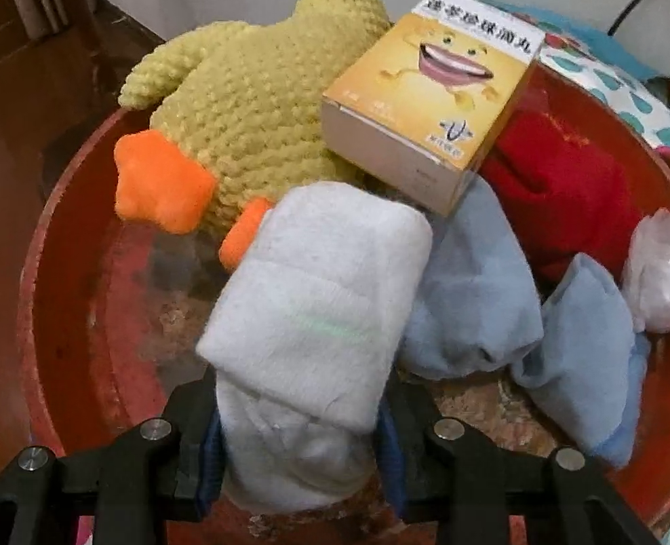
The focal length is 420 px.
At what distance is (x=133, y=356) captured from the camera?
16.5 cm

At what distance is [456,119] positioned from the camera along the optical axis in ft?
0.388

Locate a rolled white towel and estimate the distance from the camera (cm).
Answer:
[320,320], 8.4 cm

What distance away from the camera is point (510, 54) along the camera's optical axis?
0.417 feet

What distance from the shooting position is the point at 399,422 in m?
0.085

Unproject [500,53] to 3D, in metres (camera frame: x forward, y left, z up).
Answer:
(0.127, -0.061, 0.077)

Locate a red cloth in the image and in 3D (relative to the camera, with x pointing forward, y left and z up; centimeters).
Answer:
(564, 191), at (14.2, -8.9, 3.0)

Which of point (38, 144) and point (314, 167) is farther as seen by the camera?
point (38, 144)

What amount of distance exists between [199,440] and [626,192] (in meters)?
0.191

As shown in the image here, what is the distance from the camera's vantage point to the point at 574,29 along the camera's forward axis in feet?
0.944

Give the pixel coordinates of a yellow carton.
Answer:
(435,102)

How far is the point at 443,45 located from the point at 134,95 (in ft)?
0.490

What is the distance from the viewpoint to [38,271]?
5.68 inches

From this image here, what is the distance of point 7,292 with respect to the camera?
932 millimetres

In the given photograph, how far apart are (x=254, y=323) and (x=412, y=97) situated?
8.6 centimetres

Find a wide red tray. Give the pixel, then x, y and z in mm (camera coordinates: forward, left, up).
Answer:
[76, 326], at (162, 116, -27)

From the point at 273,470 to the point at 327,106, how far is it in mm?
107

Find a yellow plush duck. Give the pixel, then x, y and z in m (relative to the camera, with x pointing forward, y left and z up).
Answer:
(259,109), at (0.143, 0.027, 0.059)

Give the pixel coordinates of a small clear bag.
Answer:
(666,279)

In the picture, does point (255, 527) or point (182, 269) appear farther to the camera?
point (182, 269)

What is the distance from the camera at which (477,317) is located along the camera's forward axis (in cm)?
12.5

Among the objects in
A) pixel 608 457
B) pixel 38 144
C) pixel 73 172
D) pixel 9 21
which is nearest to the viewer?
pixel 608 457

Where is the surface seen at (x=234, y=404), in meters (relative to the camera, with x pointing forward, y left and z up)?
(0.085, 0.021, -0.029)
